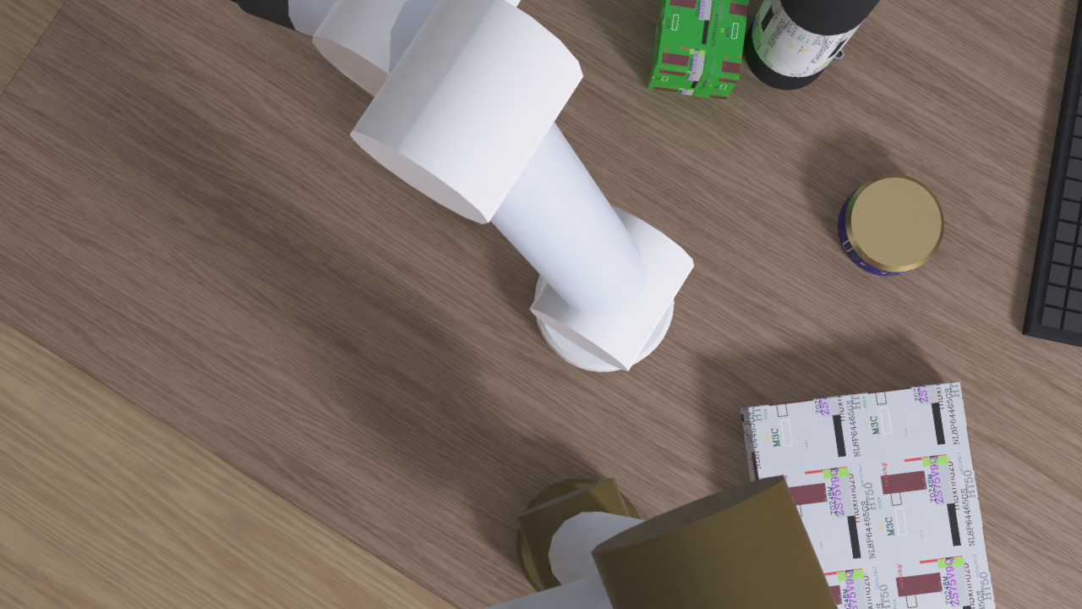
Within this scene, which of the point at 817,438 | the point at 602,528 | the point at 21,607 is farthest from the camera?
the point at 21,607

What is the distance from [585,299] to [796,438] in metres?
0.260

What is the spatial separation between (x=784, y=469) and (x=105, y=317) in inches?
23.32

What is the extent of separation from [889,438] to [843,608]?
0.475 ft

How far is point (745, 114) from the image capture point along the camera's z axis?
1.123 m

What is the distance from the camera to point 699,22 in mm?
1060

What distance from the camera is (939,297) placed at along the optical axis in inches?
43.59

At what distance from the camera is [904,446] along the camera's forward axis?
1055 mm

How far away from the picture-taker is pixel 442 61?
65.7cm

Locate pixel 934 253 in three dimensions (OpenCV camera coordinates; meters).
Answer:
(0.335, -0.044, 1.079)

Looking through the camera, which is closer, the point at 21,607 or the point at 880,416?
the point at 880,416

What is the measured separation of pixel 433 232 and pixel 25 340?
0.923m

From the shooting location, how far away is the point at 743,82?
3.694 ft

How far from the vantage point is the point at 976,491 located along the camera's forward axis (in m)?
1.051

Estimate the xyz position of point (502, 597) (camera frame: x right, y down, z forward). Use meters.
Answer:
(-0.033, 0.248, 1.072)

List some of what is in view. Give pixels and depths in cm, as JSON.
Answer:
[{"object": "can", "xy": [891, 225], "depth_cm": 107.8}]

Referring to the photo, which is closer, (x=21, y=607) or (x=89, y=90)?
(x=89, y=90)

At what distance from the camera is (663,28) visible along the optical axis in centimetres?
105.9
